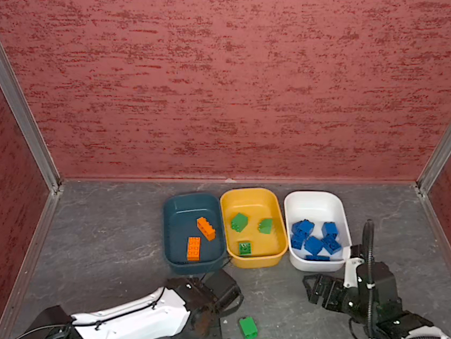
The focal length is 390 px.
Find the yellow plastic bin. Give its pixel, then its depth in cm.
(256, 236), 111.0 cm
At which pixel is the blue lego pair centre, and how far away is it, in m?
(300, 231), 1.049 m
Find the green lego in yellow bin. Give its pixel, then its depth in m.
(239, 222), 1.117 m
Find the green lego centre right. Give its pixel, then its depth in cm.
(249, 329), 90.5 cm
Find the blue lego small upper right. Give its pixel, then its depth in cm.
(330, 229), 108.9 cm
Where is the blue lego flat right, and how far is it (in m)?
(297, 236), 1.066 m
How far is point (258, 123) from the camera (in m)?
1.091
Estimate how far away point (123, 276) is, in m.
1.026
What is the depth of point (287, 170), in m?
1.241
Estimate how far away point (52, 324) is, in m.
0.467
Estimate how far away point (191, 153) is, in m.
1.188
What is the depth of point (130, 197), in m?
1.207
